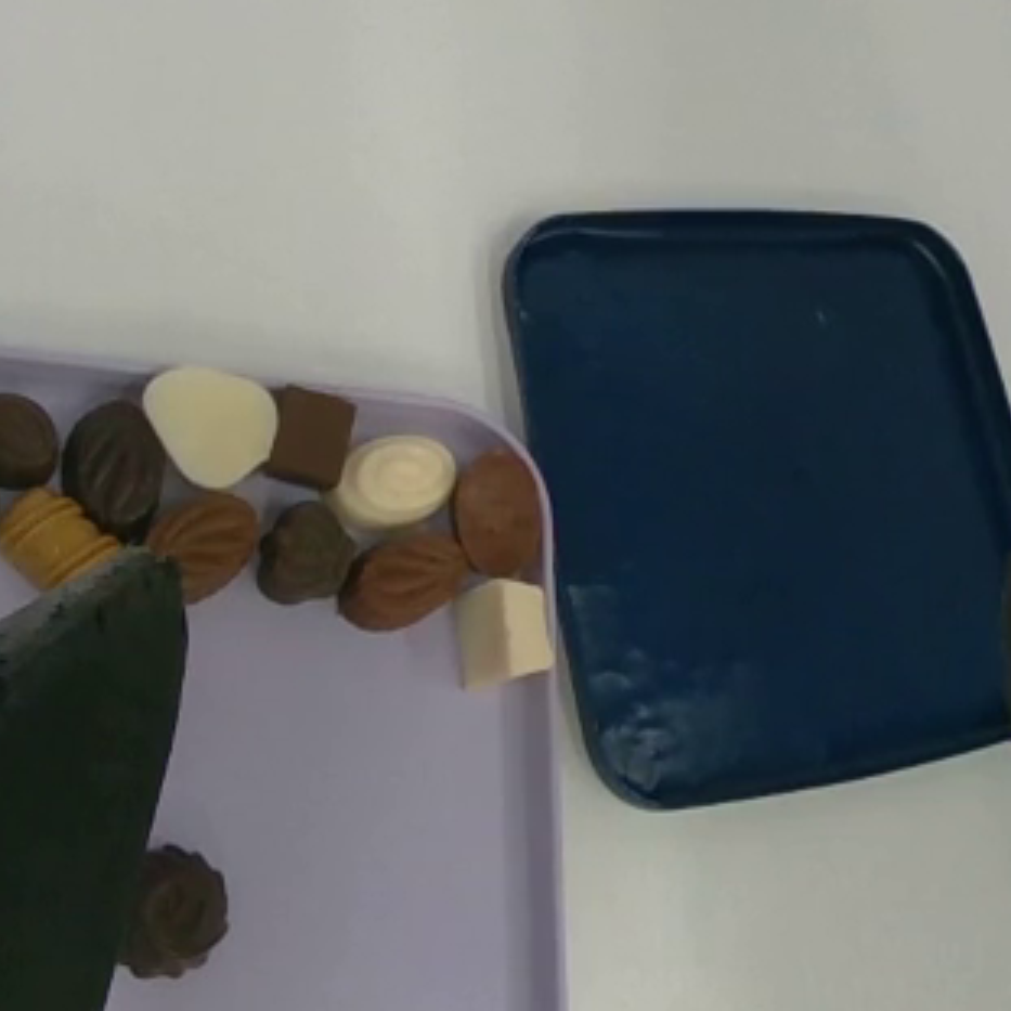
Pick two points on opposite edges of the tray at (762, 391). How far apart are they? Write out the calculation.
True span ≈ 19.1 cm
Edges: (738, 212), (834, 783)
Span in pixels = √((834 - 738)² + (783 - 212)²) = 579 px
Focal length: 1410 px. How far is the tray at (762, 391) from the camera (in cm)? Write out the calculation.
Distance = focal length × true span / span in pixels = 1410 × 19.1 / 579 = 46.5 cm
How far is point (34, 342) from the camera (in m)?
0.368
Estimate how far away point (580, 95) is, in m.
0.475
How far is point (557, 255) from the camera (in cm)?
44.9
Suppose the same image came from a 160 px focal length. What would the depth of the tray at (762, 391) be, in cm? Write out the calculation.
Distance = focal length × true span / span in pixels = 160 × 19.1 / 579 = 5.3 cm
